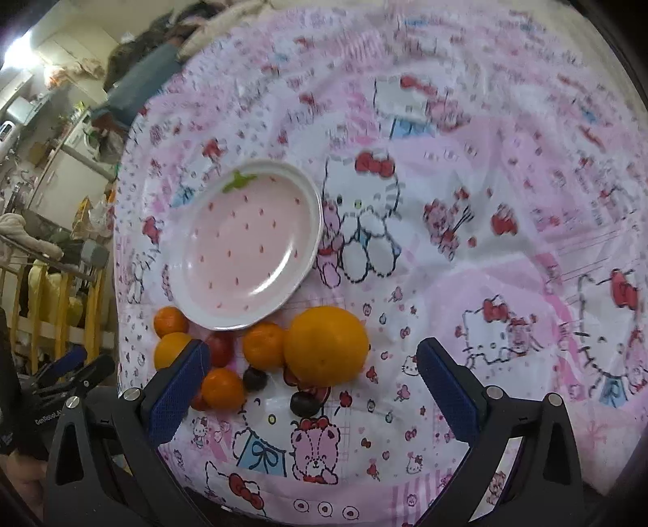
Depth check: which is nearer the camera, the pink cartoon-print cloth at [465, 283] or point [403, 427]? point [403, 427]
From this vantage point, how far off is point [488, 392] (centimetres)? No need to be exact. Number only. 6
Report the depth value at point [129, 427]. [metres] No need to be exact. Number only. 0.05
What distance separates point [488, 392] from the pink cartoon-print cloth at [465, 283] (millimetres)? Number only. 141
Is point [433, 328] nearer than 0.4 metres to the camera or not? yes
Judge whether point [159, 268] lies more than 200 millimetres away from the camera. yes
